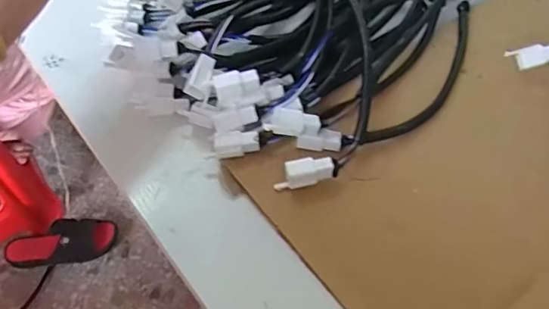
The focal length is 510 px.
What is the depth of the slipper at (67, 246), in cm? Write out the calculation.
Opposite edges: (4, 247), (116, 235)
Physical size across the view ≈ 24.2 cm
Apparent size = √((116 − 4)² + (247 − 235)²) = 113 px
Distance = focal length × physical size ÷ apparent size = 510 × 24.2 ÷ 113 = 109.2 cm
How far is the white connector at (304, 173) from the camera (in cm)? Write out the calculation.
Opposite edges: (274, 185), (334, 172)
Physical size across the view ≈ 4.1 cm
Apparent size = √((334 − 274)² + (185 − 172)²) = 61 px
Distance = focal length × physical size ÷ apparent size = 510 × 4.1 ÷ 61 = 34.3 cm
